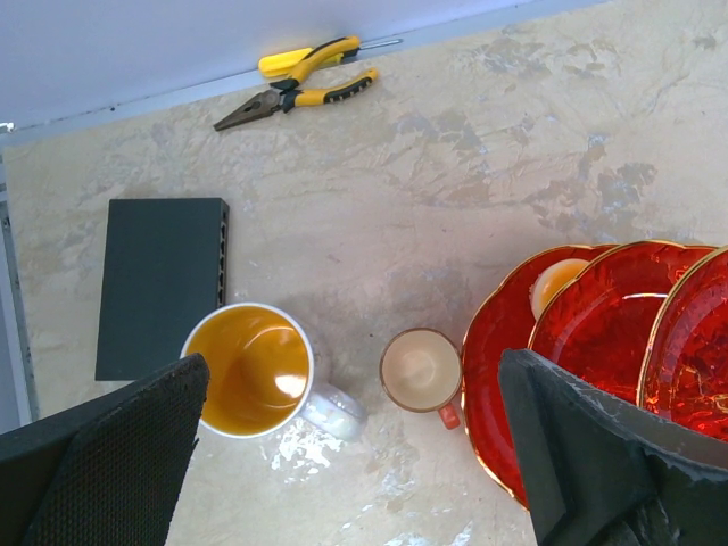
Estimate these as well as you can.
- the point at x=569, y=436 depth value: 10.3 cm
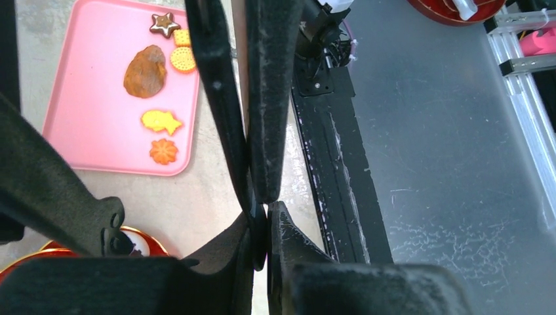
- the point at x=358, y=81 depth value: 56.8 cm
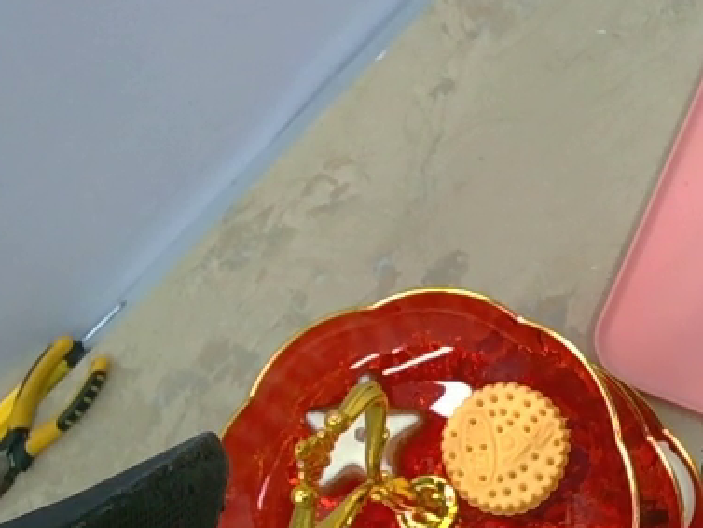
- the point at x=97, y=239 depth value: 66.0 cm
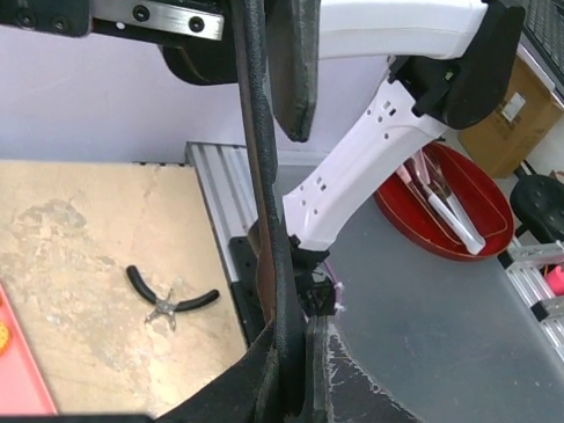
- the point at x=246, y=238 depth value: 71.1 cm
